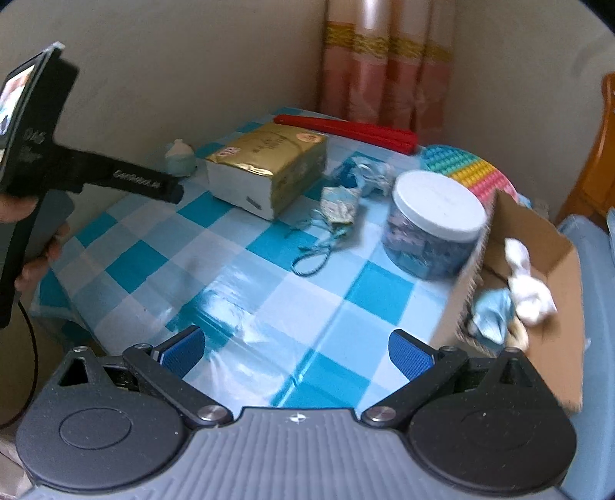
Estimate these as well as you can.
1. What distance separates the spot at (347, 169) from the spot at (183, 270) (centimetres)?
27.5 centimetres
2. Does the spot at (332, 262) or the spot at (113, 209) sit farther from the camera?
The spot at (113, 209)
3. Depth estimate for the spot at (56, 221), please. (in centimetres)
15.4 centimetres
